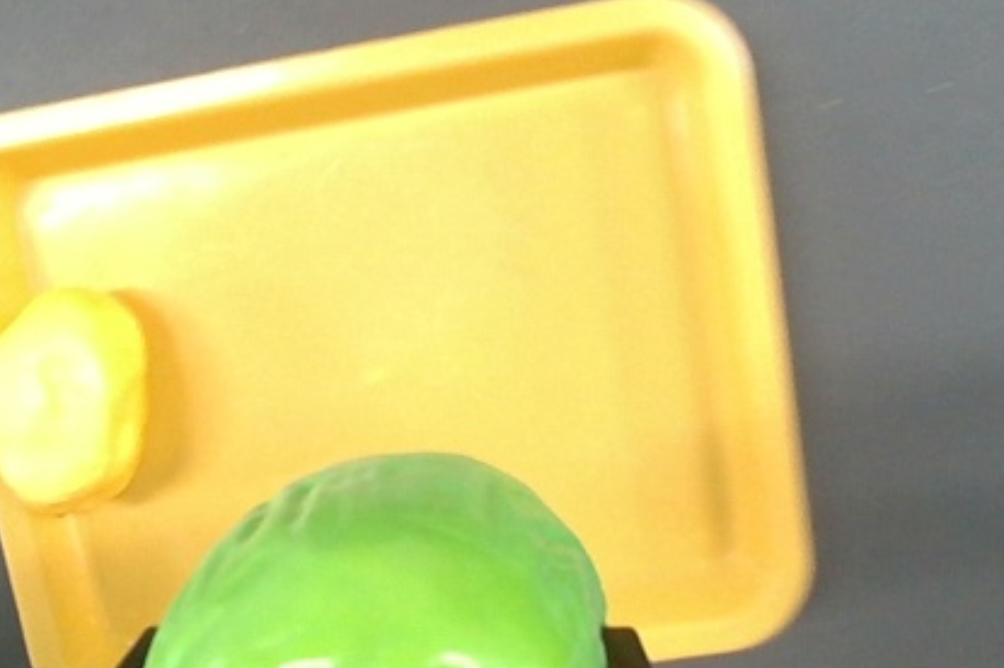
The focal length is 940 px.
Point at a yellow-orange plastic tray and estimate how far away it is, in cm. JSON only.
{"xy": [482, 238], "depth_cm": 38.7}
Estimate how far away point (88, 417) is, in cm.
34.5
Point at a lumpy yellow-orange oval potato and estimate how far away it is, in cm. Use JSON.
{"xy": [68, 364], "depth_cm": 34.4}
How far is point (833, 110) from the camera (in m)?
0.378
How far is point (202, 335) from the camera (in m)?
0.396
